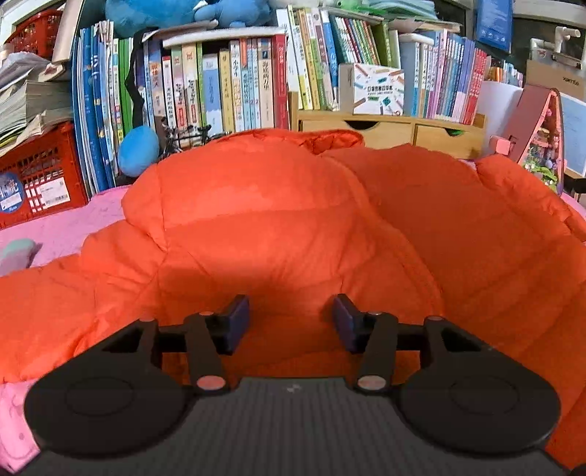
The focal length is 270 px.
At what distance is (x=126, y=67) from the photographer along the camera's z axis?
11.87 inches

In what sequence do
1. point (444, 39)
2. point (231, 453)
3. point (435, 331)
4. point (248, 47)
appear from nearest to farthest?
point (231, 453) → point (435, 331) → point (248, 47) → point (444, 39)

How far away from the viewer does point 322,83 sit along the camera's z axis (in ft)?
1.482

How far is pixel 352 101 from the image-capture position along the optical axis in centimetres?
42.0

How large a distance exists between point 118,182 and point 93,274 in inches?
11.07

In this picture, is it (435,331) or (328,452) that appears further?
(435,331)

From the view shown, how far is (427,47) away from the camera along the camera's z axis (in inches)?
15.93

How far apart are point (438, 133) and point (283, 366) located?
0.551 meters

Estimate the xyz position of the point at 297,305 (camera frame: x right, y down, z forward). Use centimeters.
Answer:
(0.2, 3.5, 13.9)

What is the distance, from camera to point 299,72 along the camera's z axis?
43.2cm

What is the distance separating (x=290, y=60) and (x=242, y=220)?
404mm

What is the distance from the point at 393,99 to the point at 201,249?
1.489 ft

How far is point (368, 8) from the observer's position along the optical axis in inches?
15.98

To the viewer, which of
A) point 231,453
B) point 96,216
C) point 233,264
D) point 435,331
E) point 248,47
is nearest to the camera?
point 231,453

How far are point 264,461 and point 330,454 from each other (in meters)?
0.012

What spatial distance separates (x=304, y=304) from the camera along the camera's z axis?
0.139m

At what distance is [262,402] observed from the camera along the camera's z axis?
53mm

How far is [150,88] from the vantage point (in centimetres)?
34.0

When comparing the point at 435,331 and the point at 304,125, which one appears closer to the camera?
the point at 435,331

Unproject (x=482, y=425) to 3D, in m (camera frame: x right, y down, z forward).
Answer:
(0.040, 0.039, 0.036)

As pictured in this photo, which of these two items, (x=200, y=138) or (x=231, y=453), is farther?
(x=200, y=138)

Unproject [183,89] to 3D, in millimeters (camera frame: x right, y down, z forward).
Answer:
(-176, -238, 369)
